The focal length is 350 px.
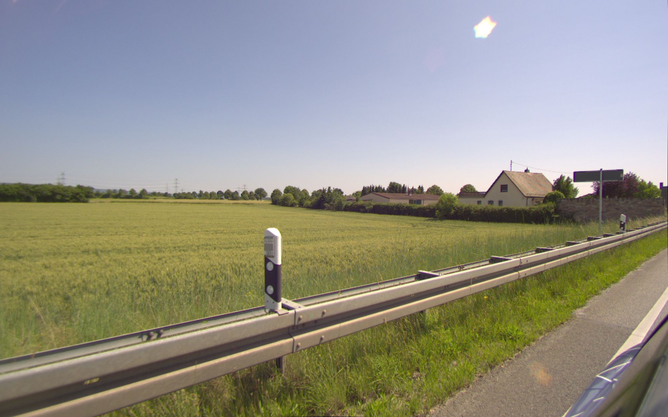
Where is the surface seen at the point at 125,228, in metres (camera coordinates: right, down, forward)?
(-14.87, 1.65, 25.10)

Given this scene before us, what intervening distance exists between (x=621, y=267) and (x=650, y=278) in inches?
32.6

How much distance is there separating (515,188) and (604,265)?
56668mm

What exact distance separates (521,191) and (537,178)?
6499 millimetres

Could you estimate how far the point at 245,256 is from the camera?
11620 mm

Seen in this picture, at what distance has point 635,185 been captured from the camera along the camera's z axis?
5133 centimetres

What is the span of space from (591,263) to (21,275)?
13.5m

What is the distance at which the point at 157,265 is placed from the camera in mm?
10064

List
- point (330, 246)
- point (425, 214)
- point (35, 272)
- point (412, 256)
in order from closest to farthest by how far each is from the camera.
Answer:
point (35, 272) < point (412, 256) < point (330, 246) < point (425, 214)

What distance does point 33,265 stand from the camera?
34.5 ft

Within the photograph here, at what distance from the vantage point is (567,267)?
6.61 m

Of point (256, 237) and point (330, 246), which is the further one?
point (256, 237)

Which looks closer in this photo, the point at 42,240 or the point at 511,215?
the point at 42,240

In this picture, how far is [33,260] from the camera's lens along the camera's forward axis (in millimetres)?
12086

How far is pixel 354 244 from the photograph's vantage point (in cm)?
1577

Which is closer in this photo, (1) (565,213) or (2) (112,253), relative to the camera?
(2) (112,253)

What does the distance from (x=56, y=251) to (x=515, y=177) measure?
62.4m

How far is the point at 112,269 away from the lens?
31.4 feet

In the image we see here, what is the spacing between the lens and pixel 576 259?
7.20m

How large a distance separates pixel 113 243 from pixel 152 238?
98.4 inches

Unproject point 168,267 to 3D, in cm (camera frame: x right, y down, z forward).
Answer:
(-439, 164, 940)

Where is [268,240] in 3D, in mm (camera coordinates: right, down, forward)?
(-3496, 2033, 19904)

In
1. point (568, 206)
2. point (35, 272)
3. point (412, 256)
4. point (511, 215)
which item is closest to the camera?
point (35, 272)
